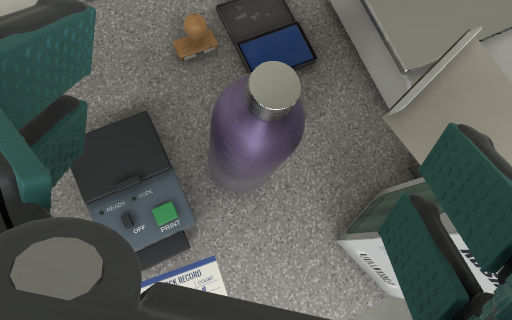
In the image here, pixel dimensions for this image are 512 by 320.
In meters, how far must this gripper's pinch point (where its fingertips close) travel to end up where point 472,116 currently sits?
0.22

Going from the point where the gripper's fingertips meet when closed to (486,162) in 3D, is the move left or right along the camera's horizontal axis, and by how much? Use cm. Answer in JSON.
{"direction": "right", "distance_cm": 6.1}

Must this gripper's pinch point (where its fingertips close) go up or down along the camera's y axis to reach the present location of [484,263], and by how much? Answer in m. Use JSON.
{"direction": "down", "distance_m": 0.034}

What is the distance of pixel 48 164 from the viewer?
0.10 metres

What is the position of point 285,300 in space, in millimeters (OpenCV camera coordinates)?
(40, 191, 521)

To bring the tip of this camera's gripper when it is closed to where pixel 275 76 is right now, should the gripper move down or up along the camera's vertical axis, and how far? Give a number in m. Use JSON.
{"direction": "up", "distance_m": 0.057}

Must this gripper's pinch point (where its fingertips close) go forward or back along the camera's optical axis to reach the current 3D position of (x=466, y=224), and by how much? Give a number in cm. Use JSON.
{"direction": "back", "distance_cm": 2.3}

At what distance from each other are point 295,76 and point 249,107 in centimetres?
4.4

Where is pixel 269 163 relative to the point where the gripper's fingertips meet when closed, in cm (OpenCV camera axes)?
(1.1, 1.1, 23.4)

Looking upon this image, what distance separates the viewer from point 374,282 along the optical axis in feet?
1.78

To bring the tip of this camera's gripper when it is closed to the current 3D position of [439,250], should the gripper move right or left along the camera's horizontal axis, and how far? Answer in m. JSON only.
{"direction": "right", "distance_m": 0.054}

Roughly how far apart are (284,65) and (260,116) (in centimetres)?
4.4

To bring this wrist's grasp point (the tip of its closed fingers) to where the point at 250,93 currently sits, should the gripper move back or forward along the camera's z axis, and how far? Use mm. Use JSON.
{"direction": "forward", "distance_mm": 162}

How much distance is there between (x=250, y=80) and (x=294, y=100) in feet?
0.12

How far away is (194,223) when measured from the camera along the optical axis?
1.553 ft

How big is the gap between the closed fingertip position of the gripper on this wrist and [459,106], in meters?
0.21

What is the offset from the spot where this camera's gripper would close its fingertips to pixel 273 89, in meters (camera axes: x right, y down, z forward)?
(0.012, -0.046, 0.164)

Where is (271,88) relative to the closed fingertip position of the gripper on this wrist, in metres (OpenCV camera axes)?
(0.011, -0.047, 0.164)

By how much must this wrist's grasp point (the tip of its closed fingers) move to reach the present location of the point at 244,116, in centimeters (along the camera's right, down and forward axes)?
(-1.1, -3.0, 20.1)

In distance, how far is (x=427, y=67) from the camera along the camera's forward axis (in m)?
0.54
